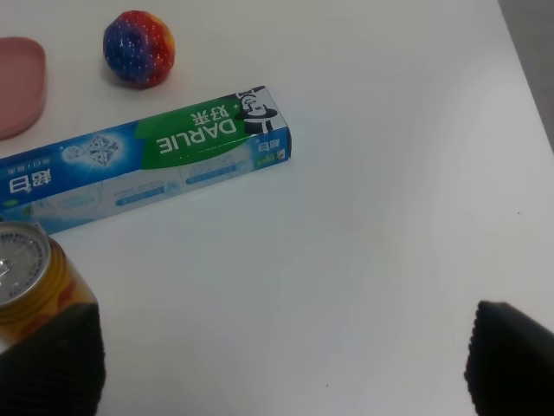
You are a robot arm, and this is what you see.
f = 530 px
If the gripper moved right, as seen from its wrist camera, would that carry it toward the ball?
no
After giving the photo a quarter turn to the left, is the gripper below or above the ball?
above
